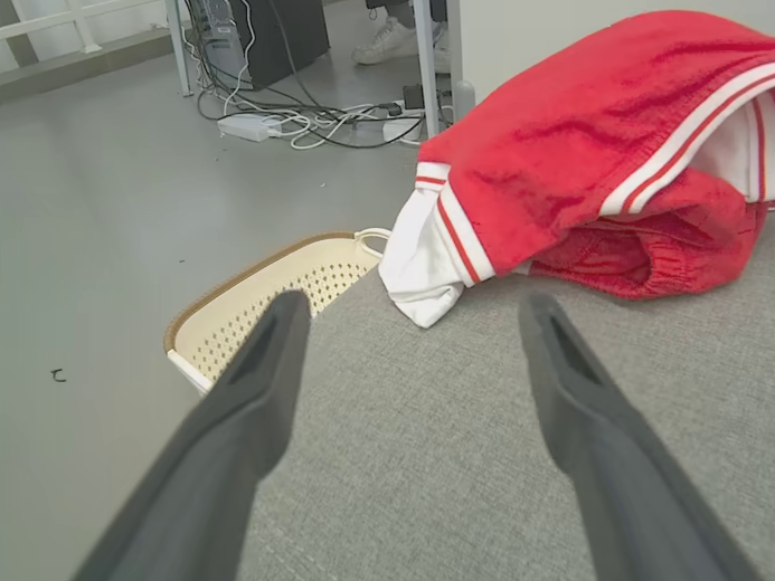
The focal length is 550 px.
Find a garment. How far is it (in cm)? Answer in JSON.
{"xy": [682, 127], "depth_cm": 23.4}
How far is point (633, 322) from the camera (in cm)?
25.9
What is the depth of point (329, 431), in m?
0.237
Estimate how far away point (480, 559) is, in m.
0.189
